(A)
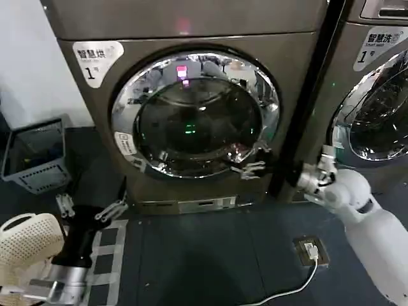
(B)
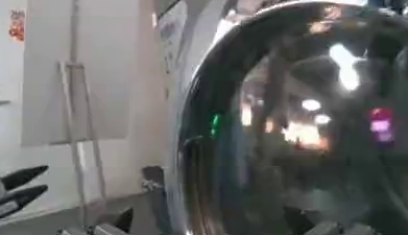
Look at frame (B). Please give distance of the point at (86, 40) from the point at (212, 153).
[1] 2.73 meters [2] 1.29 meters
[2] 1.29 meters
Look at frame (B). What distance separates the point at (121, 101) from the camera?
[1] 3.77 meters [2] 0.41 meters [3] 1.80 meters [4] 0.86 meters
[3] 1.80 meters
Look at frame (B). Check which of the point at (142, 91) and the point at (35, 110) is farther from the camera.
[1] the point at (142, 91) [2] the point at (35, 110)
[1] the point at (142, 91)
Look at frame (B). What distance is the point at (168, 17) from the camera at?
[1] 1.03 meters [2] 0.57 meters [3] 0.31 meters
[2] 0.57 meters
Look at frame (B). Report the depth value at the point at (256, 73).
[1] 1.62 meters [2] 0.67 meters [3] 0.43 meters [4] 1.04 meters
[3] 0.43 meters
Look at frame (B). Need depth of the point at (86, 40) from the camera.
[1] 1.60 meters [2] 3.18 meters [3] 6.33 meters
[1] 1.60 meters
